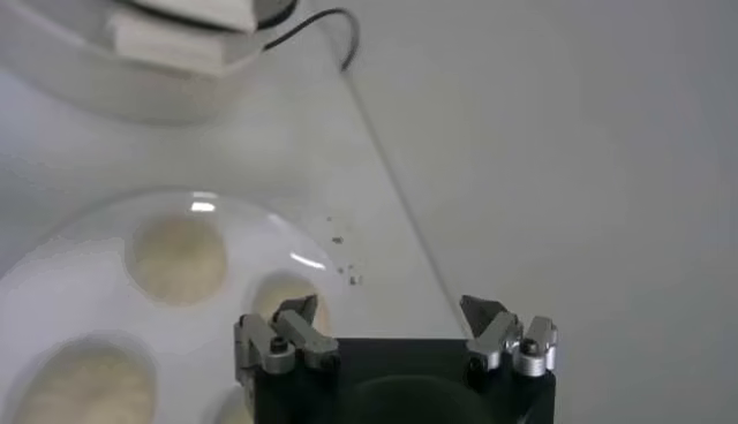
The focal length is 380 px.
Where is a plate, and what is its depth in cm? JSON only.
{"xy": [68, 277], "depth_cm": 29.0}
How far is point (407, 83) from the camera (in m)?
0.562
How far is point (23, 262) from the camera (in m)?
0.294
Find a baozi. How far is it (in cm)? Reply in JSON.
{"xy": [174, 256], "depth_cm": 35.0}
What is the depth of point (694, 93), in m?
0.335
